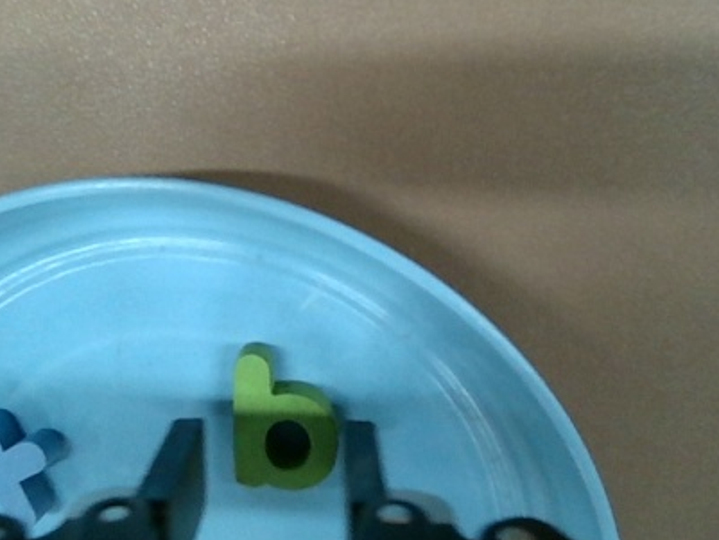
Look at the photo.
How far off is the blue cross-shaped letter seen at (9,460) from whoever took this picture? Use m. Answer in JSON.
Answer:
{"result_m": 0.168}
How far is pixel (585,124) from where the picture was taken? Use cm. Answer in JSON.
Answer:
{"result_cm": 15.2}
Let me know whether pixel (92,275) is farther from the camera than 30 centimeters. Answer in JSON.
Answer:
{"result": false}
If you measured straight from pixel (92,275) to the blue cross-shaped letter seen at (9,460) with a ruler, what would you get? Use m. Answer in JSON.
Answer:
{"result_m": 0.053}
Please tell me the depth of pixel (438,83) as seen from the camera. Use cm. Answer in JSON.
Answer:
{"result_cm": 15.0}
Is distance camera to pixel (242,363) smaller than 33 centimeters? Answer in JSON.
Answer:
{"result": true}
